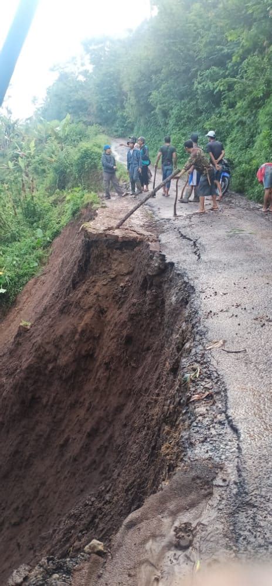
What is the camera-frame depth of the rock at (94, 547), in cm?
314.1
